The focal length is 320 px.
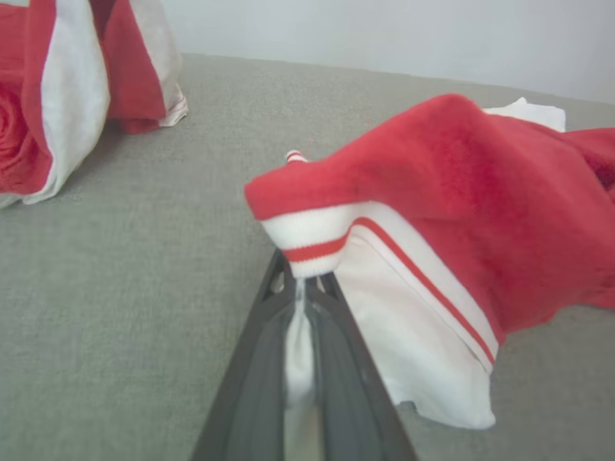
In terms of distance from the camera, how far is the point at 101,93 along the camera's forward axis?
158mm

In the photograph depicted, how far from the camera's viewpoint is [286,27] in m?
0.481

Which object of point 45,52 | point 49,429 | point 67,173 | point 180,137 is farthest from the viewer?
point 180,137

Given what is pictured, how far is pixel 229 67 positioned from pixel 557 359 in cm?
34.4

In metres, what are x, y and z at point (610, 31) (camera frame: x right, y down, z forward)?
(0.559, -0.367, 0.570)

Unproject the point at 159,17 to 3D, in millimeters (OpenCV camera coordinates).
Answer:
(-87, -125, 173)

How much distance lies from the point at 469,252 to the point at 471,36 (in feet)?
1.883

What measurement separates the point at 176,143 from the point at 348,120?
5.52 inches

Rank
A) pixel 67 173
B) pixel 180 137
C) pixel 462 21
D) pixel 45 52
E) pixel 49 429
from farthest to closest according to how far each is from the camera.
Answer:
pixel 462 21, pixel 180 137, pixel 67 173, pixel 45 52, pixel 49 429

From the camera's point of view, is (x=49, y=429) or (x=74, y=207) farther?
(x=74, y=207)

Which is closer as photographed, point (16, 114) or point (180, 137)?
point (16, 114)

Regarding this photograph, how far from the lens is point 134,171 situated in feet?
0.629

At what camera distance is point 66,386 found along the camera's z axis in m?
0.122

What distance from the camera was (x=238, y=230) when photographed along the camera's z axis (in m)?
0.177

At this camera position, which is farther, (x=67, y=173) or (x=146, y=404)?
(x=67, y=173)

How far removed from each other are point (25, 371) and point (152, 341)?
52mm

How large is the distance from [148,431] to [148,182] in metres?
0.133

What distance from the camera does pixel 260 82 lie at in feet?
0.964

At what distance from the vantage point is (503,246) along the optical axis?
0.131 m

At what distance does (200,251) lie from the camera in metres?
0.166

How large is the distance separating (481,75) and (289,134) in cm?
54.1

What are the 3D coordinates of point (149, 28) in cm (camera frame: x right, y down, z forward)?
(-9.0, -11.6, 16.8)

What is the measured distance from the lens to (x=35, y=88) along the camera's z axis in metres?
0.143
